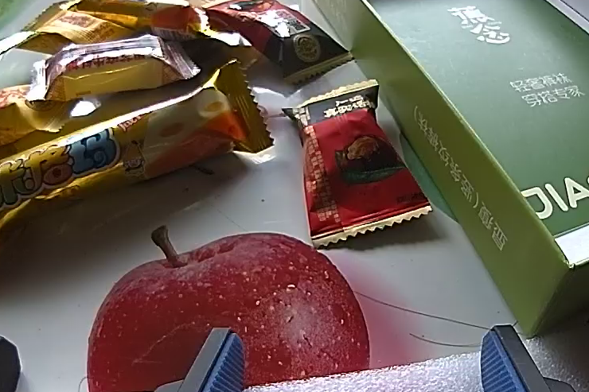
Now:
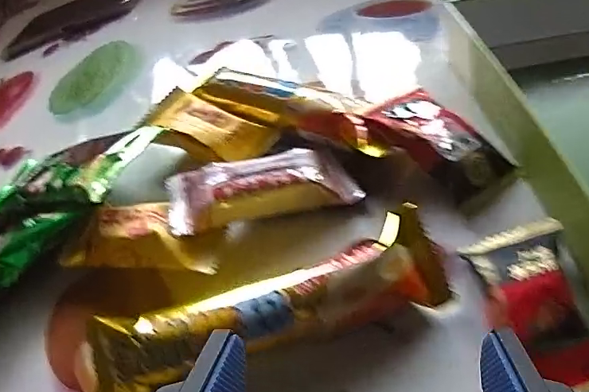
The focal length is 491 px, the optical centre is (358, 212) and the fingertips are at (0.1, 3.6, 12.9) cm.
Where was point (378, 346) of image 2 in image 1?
[198, 186]
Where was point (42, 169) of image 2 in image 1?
out of view
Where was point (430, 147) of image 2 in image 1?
[263, 28]
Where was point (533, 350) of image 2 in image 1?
[345, 179]
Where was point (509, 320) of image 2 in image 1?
[319, 152]
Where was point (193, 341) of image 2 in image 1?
[27, 174]
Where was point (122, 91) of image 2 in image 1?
[11, 21]
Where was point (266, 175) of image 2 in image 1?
[114, 52]
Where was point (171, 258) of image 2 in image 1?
[25, 124]
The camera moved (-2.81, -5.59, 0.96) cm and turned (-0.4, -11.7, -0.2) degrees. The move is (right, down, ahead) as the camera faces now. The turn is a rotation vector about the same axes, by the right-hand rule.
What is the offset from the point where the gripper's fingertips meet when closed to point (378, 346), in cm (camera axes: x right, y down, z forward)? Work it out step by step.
In image 1: (198, 186)
Lens distortion: small
Without the rotation = (198, 186) rotated by (0.4, 11.7, 0.2) degrees = (303, 183)
Parallax in y = 183 − 346 = -163 px
Pixels from centre = 183 − 212 = -29 px
Depth = (focal length × move down − pixels from centre × move ahead) ÷ parallax = (491 × (-5.59) − (-29) × 0.96) ÷ (-163) = (-2744.69 − (-27.84)) ÷ (-163) = -2716.85 ÷ (-163) = 16.7 cm
Right of the camera ≈ 0.7 cm
Down from the camera ≈ 4.7 cm
From the fingertips = (right, down, depth) − fingertips = (0.7, 4.7, 16.7) − (0.1, 3.6, 12.9) = (0.6, 1.1, 3.8) cm
Between the fingers? no
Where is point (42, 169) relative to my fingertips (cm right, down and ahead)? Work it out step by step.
In image 1: out of view, so can't triangulate
Estimated depth ≈ 22.6 cm
Right of the camera ≈ -17.1 cm
Down from the camera ≈ -2.3 cm
From the fingertips = (right, down, depth) − fingertips = (-17.1, -2.3, 22.6) − (0.1, 3.6, 12.9) = (-17.2, -5.9, 9.7) cm
Between the fingers? no
